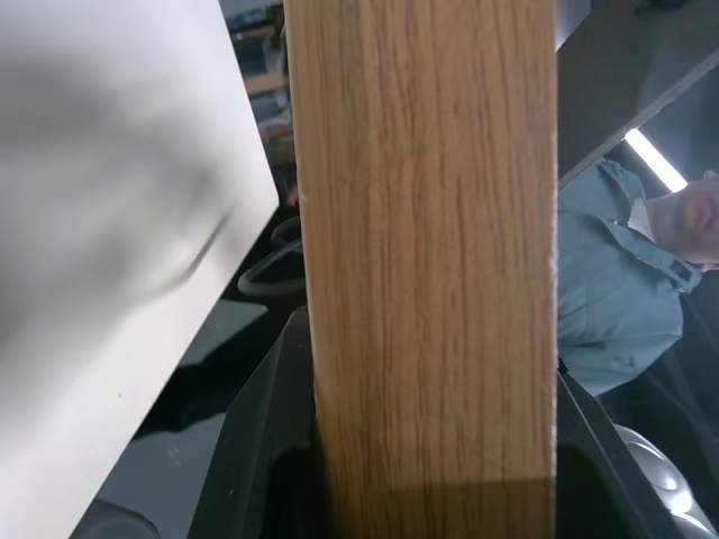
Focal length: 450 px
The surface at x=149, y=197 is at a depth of 27.9 cm.
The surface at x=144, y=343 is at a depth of 25.7 cm.
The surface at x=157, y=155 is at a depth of 29.4 cm.
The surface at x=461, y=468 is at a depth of 5.7 cm.
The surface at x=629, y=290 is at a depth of 86.0 cm.
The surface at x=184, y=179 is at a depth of 32.4 cm.
